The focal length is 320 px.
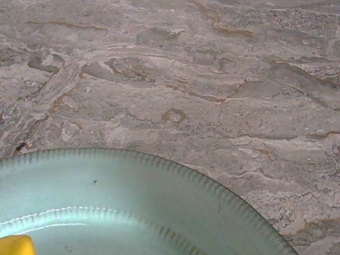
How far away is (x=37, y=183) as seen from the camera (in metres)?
0.158

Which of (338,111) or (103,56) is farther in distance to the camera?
(103,56)

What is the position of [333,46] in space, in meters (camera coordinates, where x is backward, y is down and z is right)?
(-0.226, -0.059, 0.120)

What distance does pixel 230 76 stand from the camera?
0.214 meters

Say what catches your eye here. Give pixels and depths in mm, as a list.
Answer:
- teal plate (116, 243): 153 mm

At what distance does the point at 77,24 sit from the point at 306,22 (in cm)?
18.0

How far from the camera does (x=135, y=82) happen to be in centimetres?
21.6

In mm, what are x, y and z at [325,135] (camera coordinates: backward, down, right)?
(-181, 5, 90)

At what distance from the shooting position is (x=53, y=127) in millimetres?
196

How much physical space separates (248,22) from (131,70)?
10.1 centimetres

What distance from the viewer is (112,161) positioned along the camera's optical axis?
15.9 cm

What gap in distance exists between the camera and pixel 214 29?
0.245 m

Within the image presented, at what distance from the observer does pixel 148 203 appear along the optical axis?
15.5 centimetres

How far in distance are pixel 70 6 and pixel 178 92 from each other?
0.134 m

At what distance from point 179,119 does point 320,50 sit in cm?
11.8

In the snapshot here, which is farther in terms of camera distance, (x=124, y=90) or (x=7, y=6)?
(x=7, y=6)

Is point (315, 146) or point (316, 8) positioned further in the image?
point (316, 8)

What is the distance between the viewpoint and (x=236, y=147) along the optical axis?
0.180 metres
